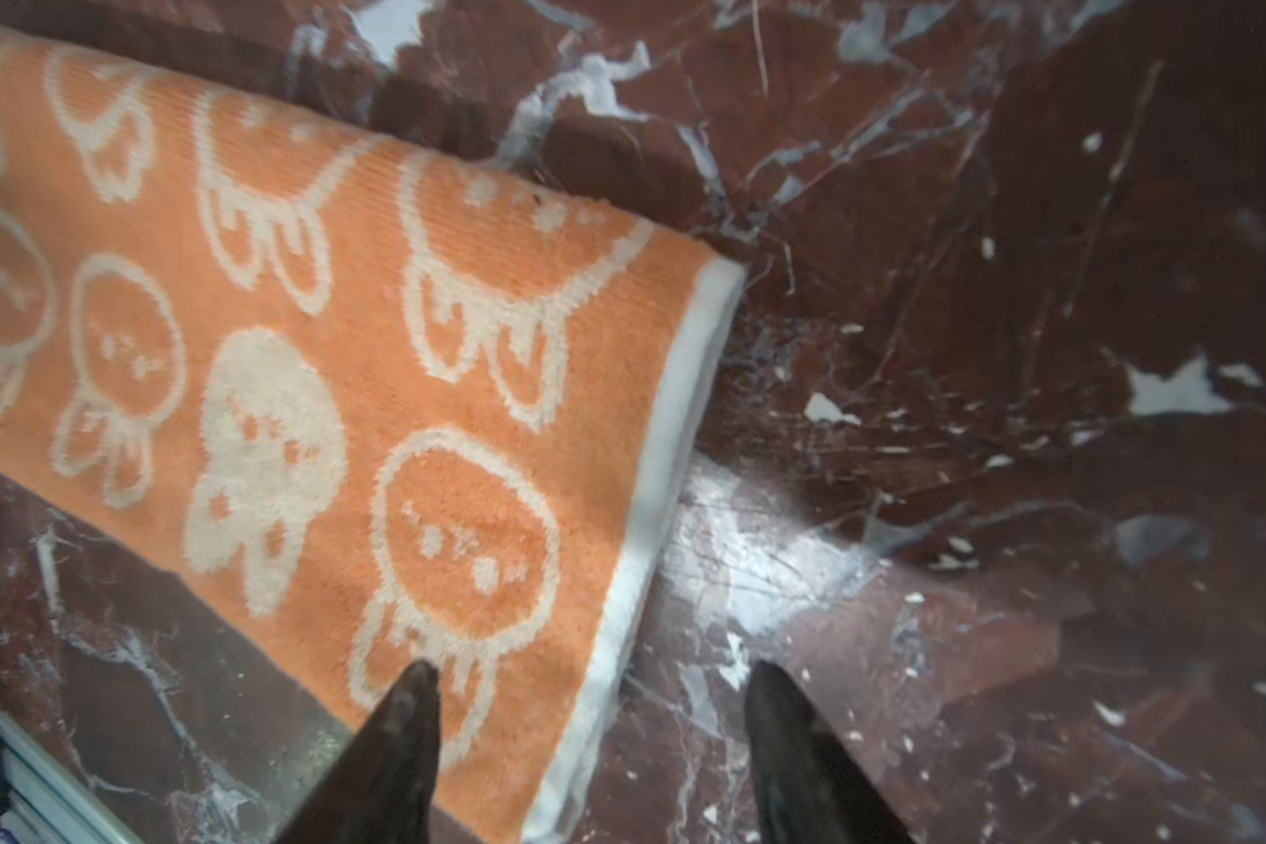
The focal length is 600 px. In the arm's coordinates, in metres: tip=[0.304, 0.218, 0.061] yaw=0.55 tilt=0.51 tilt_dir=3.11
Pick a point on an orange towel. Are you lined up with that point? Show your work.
Orange towel: at (350, 366)
Going straight down, the gripper lands at: (634, 601)
Error right in the image ≈ -0.069 m
Error up in the image ≈ 0.037 m
Image right, in the arm's axes = (cos(yaw), sin(yaw)) = (cos(0.55), sin(0.55)) = (0.853, 0.523)
Image up, in the arm's axes = (-sin(yaw), cos(yaw)) = (-0.523, 0.853)
Move = error right · image right + error up · image up = -0.069 · (0.853, 0.523) + 0.037 · (-0.523, 0.853) = (-0.078, -0.005) m
New position = tip + move = (0.304, 0.218) + (-0.078, -0.005) = (0.226, 0.213) m
Length of the move = √((-0.078)² + (-0.005)²) = 0.078 m
Lined up (within 0.02 m)? 0.078 ≥ 0.02, so no
